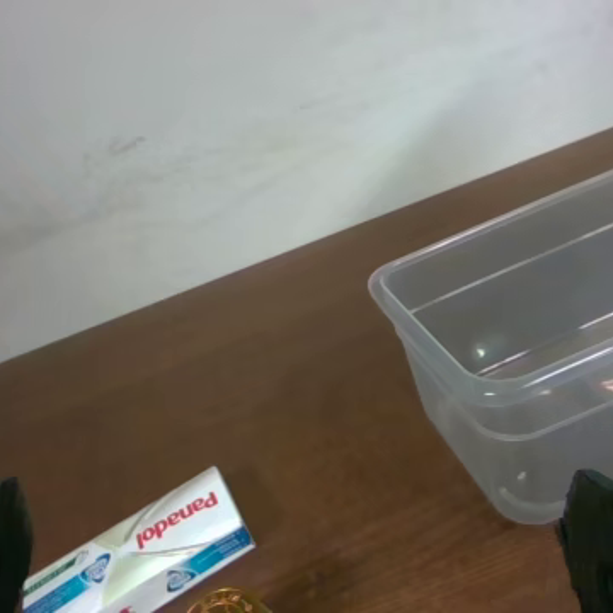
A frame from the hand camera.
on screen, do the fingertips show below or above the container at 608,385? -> below
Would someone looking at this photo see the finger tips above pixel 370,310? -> no
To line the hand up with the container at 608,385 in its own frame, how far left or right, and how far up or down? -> right: 0.121 m; down: 0.049 m
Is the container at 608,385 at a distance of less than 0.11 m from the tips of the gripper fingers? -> no
